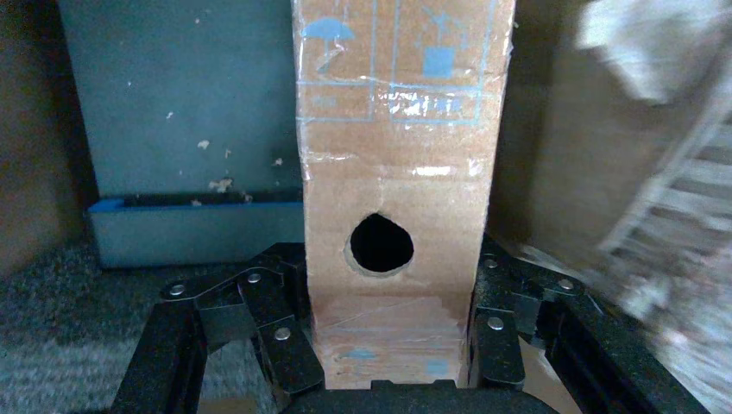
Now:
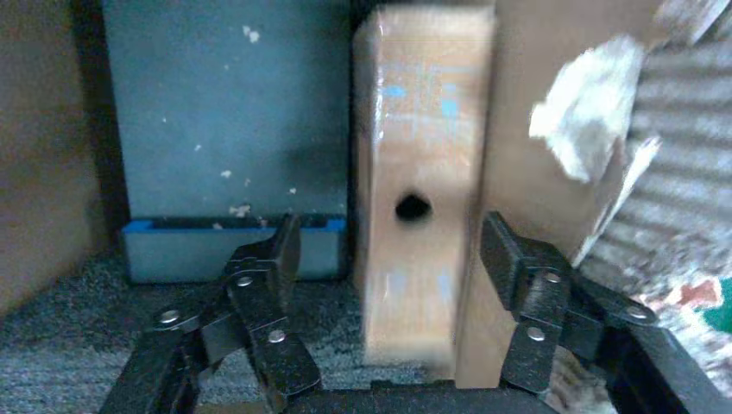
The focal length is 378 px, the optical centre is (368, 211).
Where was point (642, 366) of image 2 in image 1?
on the gripper
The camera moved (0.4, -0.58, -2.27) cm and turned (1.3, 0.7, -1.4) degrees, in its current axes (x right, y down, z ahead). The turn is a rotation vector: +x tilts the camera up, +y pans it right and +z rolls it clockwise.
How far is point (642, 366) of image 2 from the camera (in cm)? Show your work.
In image 1: it moves with the camera, so can't triangulate
Depth ≈ 8.4 cm
